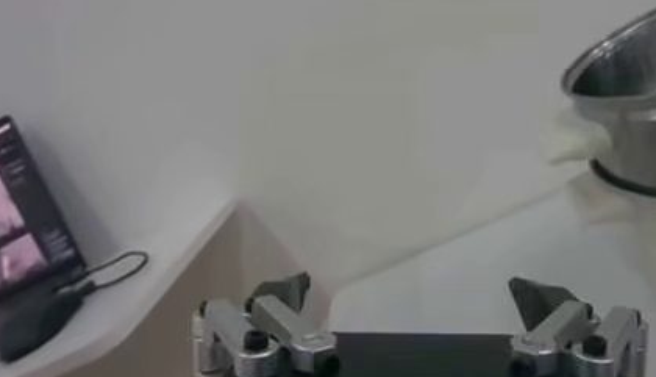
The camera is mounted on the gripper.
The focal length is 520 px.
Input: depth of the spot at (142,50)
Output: 0.753 m
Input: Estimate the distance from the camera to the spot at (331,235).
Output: 0.800 m
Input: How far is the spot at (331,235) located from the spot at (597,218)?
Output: 0.465 m
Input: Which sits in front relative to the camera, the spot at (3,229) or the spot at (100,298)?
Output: the spot at (100,298)
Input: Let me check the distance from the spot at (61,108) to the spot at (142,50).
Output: 0.161 m
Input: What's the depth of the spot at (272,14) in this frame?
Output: 0.703 m
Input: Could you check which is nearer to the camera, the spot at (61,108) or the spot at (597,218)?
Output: the spot at (597,218)
